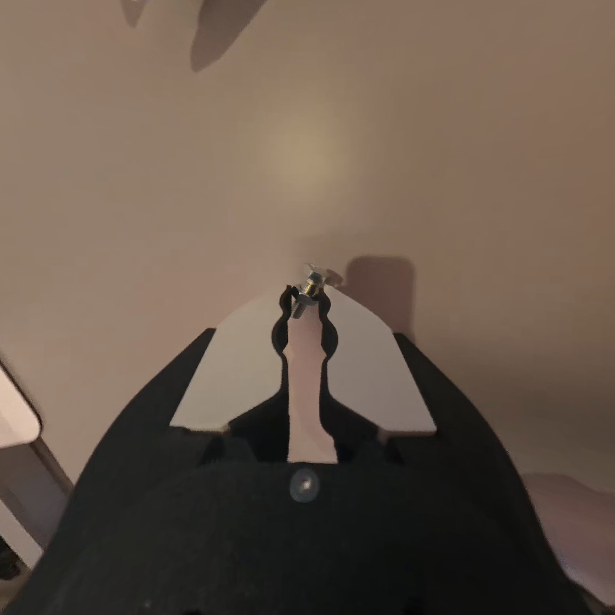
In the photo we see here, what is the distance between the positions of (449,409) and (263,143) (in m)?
0.182

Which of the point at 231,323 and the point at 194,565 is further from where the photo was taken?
the point at 231,323

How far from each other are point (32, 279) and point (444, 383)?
1.040 ft

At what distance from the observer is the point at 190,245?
0.649ft

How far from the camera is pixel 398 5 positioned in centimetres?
14.2

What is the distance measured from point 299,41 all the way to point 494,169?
0.140 meters

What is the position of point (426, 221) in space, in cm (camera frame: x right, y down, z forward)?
(8.0, -5.8, 17.4)

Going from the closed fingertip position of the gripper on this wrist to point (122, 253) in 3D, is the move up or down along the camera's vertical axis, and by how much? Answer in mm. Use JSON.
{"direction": "up", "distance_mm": 33}

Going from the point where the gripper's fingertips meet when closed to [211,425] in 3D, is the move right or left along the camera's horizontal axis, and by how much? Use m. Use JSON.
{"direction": "left", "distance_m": 0.023}

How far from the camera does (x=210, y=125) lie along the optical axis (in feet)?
0.560

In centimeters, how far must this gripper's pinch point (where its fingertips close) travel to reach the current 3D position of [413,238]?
9.0

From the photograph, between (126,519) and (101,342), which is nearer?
(126,519)

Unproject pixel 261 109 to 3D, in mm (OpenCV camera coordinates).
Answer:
(-29, -127, 164)

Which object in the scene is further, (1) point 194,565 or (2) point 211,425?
(2) point 211,425

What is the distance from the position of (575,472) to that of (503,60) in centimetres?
31.5

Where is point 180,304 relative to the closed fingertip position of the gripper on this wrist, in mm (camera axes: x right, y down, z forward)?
(-105, 7, 71)

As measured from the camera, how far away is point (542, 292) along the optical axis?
180 millimetres

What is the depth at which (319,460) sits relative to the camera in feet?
0.821

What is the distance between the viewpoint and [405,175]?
16.7 centimetres

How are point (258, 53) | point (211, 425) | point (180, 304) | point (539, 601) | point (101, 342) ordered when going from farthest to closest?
point (101, 342) > point (180, 304) > point (258, 53) > point (211, 425) > point (539, 601)

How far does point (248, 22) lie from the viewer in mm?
152

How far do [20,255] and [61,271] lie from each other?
3.6cm

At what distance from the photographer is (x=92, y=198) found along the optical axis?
195mm

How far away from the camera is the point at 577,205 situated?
0.529 ft

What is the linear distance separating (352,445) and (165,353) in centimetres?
21.2

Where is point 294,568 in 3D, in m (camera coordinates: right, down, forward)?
(-0.002, 0.040, 0.040)

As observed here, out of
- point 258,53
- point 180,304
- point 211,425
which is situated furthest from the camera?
point 180,304
